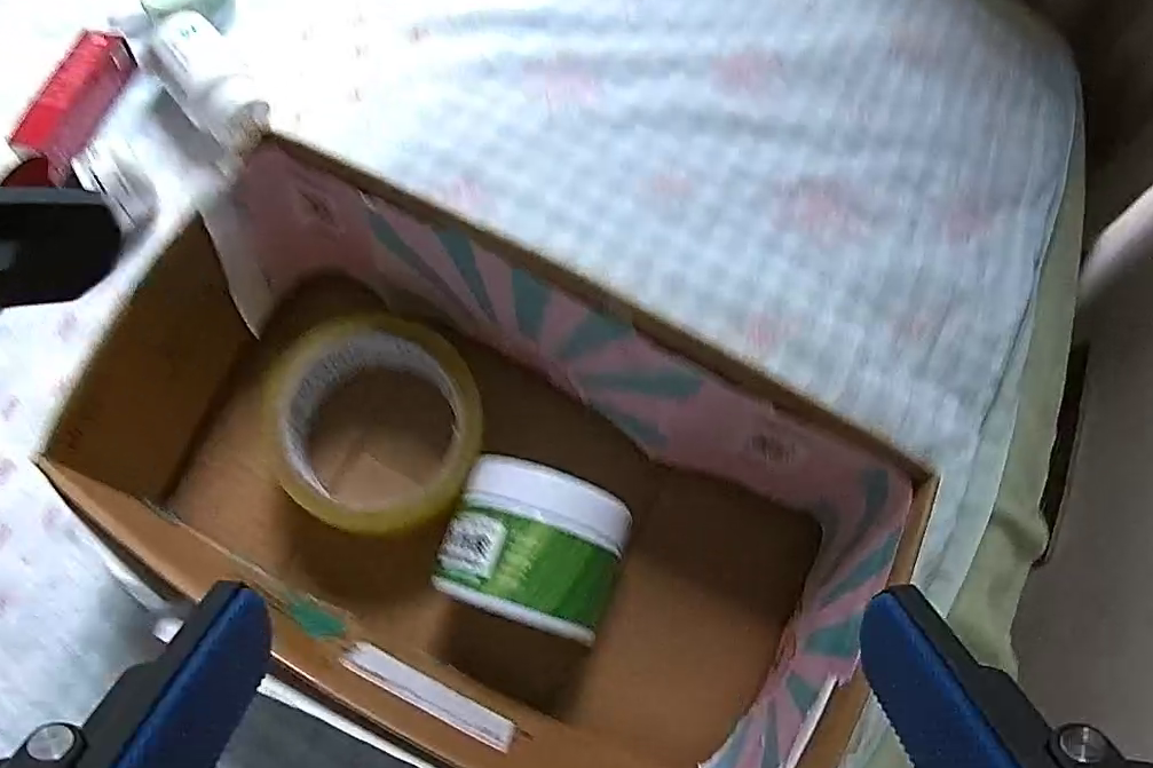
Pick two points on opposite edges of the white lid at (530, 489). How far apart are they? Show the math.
Real size ≈ 6.4 cm
Edges: (473, 468), (628, 526)
Size in the image = √((628 - 473)² + (526 - 468)²) = 165 px
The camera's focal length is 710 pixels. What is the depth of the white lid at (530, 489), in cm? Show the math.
Depth = focal length × real size / size in the image = 710 × 6.4 / 165 = 27.5 cm
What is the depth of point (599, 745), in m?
0.272
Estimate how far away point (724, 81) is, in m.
0.403
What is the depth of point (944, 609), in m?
0.308
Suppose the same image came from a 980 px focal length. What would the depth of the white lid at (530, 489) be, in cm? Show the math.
Depth = focal length × real size / size in the image = 980 × 6.4 / 165 = 38.0 cm
